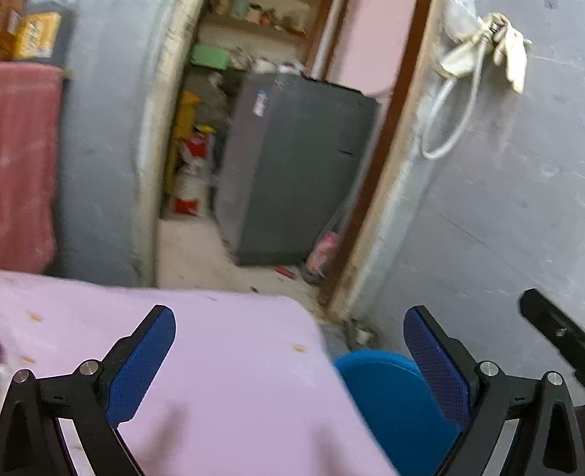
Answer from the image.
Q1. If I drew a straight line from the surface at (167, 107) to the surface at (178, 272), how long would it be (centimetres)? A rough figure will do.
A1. Around 74 centimetres.

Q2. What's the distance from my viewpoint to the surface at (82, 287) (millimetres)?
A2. Around 241 millimetres.

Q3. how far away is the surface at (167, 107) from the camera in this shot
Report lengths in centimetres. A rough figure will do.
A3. Around 54 centimetres.

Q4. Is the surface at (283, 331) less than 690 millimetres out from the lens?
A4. Yep.

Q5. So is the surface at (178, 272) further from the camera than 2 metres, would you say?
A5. Nope.

